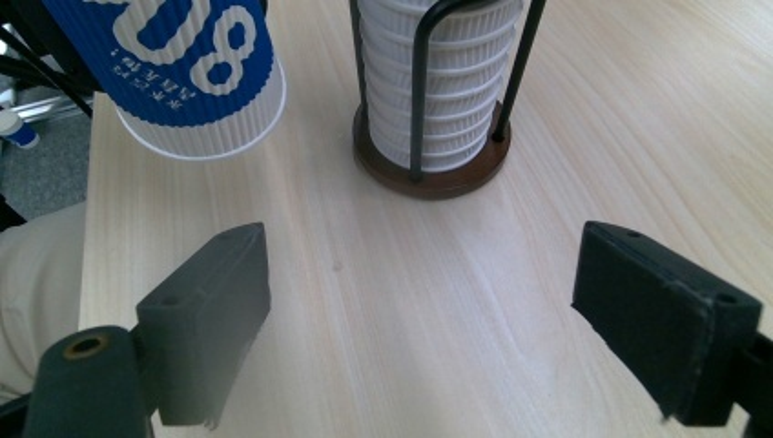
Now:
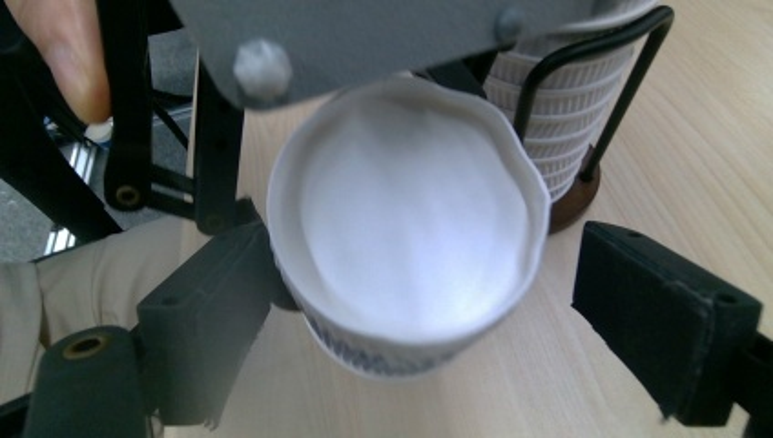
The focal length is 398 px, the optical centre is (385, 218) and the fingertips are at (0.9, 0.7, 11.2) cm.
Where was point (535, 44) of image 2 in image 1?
out of view
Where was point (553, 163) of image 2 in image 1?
[459, 120]
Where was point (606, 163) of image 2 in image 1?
[515, 121]
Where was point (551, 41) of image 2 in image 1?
out of view
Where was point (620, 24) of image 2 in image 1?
out of view
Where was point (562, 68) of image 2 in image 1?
[449, 18]
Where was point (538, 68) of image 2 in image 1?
[426, 18]
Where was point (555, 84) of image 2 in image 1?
[447, 36]
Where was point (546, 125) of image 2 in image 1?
[445, 79]
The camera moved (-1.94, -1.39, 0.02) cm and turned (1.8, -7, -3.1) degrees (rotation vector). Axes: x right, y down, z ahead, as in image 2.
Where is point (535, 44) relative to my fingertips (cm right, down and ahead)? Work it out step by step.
In image 1: out of view, so can't triangulate
Depth by eye ≈ 15.0 cm
Right of the camera = (x - centre x) × depth / focal length = (535 - 385) × 15.0 / 398 = 5.7 cm
Down from the camera = (y - centre y) × depth / focal length = (44 - 218) × 15.0 / 398 = -6.6 cm
Offset = (right, down, depth) - fingertips = (5.7, -6.6, 15.0) - (0.9, 0.7, 11.2) = (4.8, -7.3, 3.8) cm
Is that point where the fingertips would close? no
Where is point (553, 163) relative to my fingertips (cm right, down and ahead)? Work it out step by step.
In image 1: (459, 120)
Lens distortion: small
With the camera's turn undone = (459, 120) rotated by (-1.8, 7, 3.1) degrees = (515, 136)
Parallax in x = 515 - 553 = -38 px
Pixels from centre = 515 - 385 = 130 px
Depth = (focal length × move right - pixels from centre × move ahead) / parallax = (398 × (-1.94) - 130 × 0.02) / (-38) = (-772.12 - 2.6) / (-38) = -774.72 / (-38) = 20.4 cm
Right of the camera = (x - centre x) × depth / focal length = (553 - 385) × 20.4 / 398 = 8.6 cm
Down from the camera = (y - centre y) × depth / focal length = (163 - 218) × 20.4 / 398 = -2.8 cm
Offset = (right, down, depth) - fingertips = (8.6, -2.8, 20.4) - (0.9, 0.7, 11.2) = (7.7, -3.5, 9.2) cm
Is that point where the fingertips would close? no
